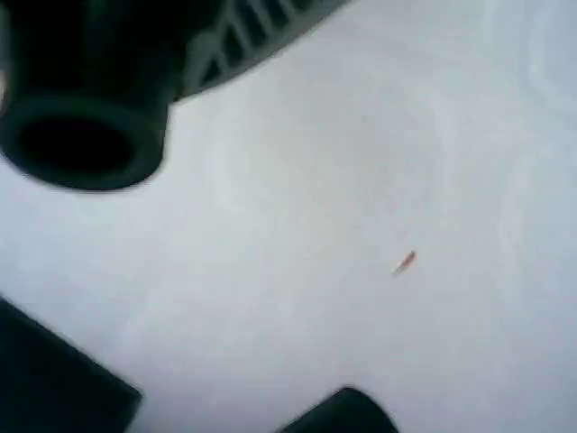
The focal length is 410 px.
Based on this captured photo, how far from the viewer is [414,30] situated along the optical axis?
0.159m

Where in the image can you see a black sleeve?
(86, 144)

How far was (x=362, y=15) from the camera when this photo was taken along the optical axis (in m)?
0.156

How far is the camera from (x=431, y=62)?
0.538 ft

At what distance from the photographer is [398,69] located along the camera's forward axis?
16.5 cm

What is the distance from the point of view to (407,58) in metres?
0.163

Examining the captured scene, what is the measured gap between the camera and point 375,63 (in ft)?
0.538
